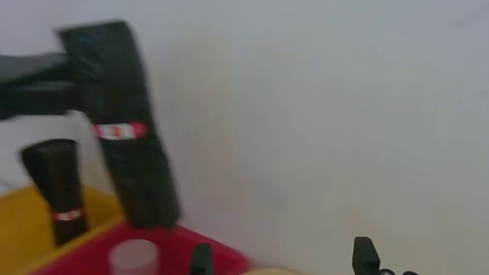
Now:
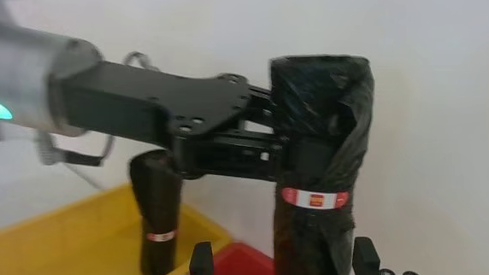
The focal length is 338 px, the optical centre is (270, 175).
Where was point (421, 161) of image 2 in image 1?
[248, 111]
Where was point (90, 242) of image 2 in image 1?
[10, 237]
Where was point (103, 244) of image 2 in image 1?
[24, 237]
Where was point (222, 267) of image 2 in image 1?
[127, 236]
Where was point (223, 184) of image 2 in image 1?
hidden
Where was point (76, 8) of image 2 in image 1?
out of view
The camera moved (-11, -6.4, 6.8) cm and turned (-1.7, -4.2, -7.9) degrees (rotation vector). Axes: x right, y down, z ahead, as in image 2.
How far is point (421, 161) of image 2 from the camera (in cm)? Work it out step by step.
In image 1: (248, 111)
Lens distortion: small
Without the rotation = (248, 111) rotated by (1.7, 4.2, 7.9) degrees = (282, 100)
Parallax in x = 282 - 421 = -139 px
Pixels from centre = 282 - 270 = 12 px
Depth = (focal length · move right - pixels from centre · move ahead) / parallax = (338 · (-11) - 12 · 6.8) / (-139) = (-3718 - 81.6) / (-139) = -3799.6 / (-139) = 27.3 cm
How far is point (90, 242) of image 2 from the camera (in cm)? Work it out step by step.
In image 1: (10, 237)
Lens distortion: small
Without the rotation = (10, 237) rotated by (1.7, 4.2, 7.9) degrees = (43, 191)
Parallax in y = 191 - 242 = -51 px
Pixels from centre = 191 - 175 = 16 px
Depth = (focal length · move down - pixels from centre · move ahead) / parallax = (338 · (-6.4) - 16 · 6.8) / (-51) = (-2163.2 - 108.8) / (-51) = -2272 / (-51) = 44.5 cm
